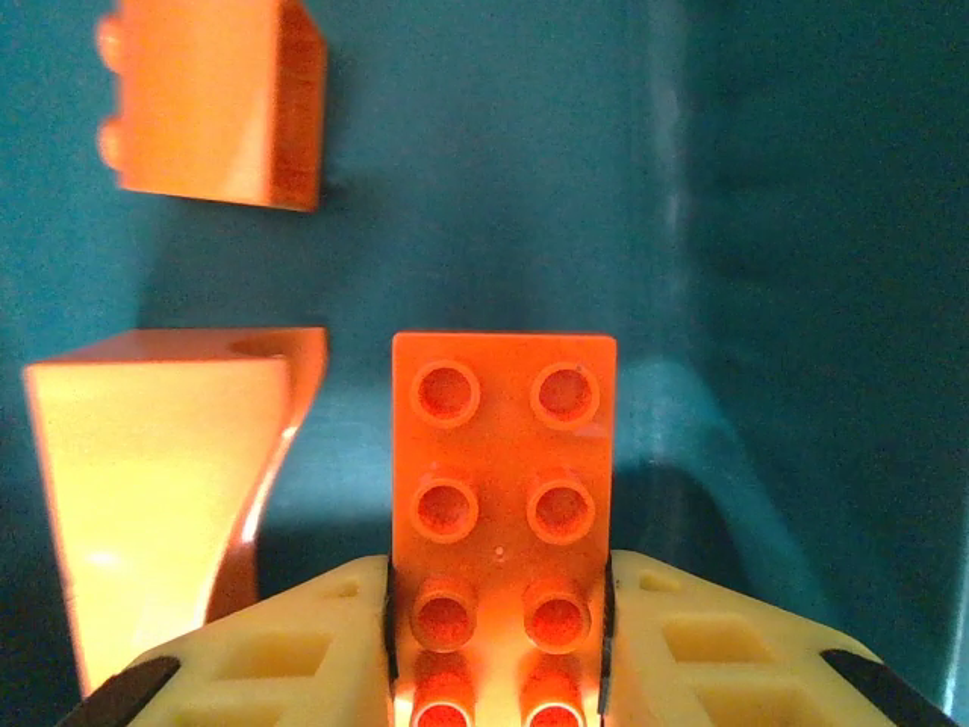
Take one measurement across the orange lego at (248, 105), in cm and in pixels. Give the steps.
Physical span ≈ 3.3 cm
Endpoints: (118, 105), (323, 105)
Apparent span = 323 - 118 = 205 px
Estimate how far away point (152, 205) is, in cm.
11.2
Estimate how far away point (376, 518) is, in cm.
12.9
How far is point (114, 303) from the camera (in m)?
0.12
